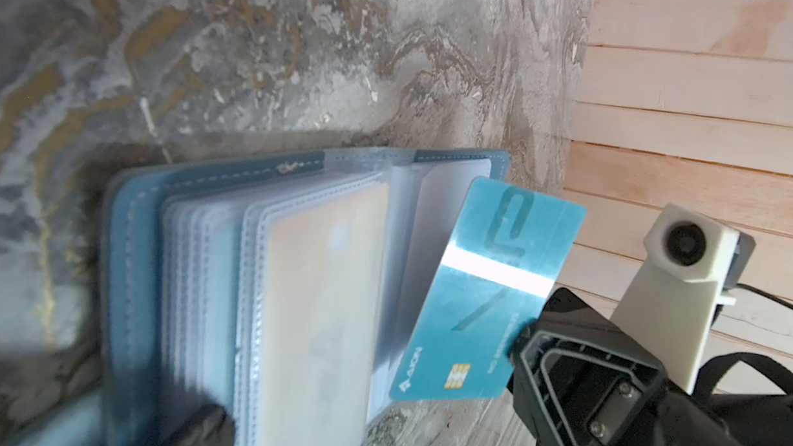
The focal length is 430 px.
Query: would the gripper's fingertips end up beyond the teal credit card near (492,291) after going 2.7 cm forward? Format: JSON
Result: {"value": false}
Query: Which lateral direction should the end effector move to line up with the pale gold card near (322,297)? Format: JSON
Result: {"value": "left"}
Query: Would the gripper miss the teal credit card near (492,291) by more than 1.1 cm if it went straight ahead? Format: JSON
Result: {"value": true}
